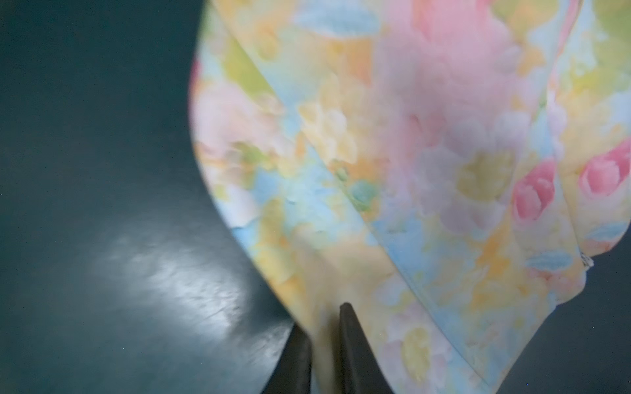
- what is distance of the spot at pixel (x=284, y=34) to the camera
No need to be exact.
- 9 cm
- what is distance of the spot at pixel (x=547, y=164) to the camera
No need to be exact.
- 13 cm
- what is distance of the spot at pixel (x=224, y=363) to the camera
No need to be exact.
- 11 cm
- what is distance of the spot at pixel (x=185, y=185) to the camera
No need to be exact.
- 10 cm
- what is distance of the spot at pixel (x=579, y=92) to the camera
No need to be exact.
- 13 cm
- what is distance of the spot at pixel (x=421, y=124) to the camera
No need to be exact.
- 11 cm
